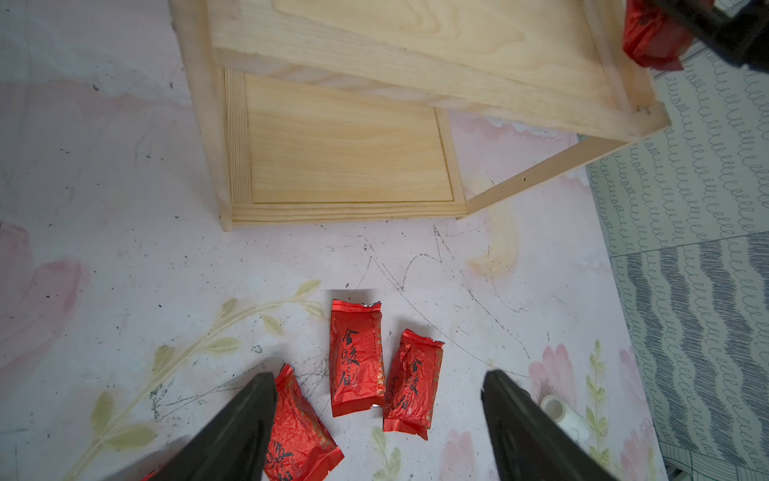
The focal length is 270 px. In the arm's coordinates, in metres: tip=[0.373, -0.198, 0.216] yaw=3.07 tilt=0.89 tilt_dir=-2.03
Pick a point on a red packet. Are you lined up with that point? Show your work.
Red packet: at (415, 369)
Going straight down, the gripper lands at: (293, 354)
Error right in the picture ≈ 0.123 m
Error up in the picture ≈ -0.016 m
Picture right, in the arm's axes = (cos(yaw), sin(yaw)) = (cos(3.07), sin(3.07)) = (-0.997, 0.072)
Picture up, in the arm's axes = (-sin(yaw), cos(yaw)) = (-0.072, -0.997)
Move = error right * picture right + error up * picture up = 0.123 * (-0.997, 0.072) + (-0.016) * (-0.072, -0.997) = (-0.121, 0.025) m
New position = tip + move = (0.373, -0.198) + (-0.121, 0.025) = (0.252, -0.173) m
Length of the move = sqrt((-0.121)^2 + 0.025^2) = 0.124 m
Lined up (within 0.02 m)? 0.124 >= 0.02, so no
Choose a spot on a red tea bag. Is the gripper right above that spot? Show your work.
Red tea bag: at (302, 449)
Going straight down, the gripper lands at: (293, 354)
Error right in the picture ≈ 0.011 m
Error up in the picture ≈ -0.068 m
Picture right, in the arm's axes = (cos(yaw), sin(yaw)) = (cos(3.07), sin(3.07)) = (-0.997, 0.072)
Picture up, in the arm's axes = (-sin(yaw), cos(yaw)) = (-0.072, -0.997)
Move = error right * picture right + error up * picture up = 0.011 * (-0.997, 0.072) + (-0.068) * (-0.072, -0.997) = (-0.006, 0.069) m
New position = tip + move = (0.373, -0.198) + (-0.006, 0.069) = (0.367, -0.129) m
Length of the move = sqrt((-0.006)^2 + 0.069^2) = 0.069 m
Lined up (within 0.02 m)? 0.069 >= 0.02, so no
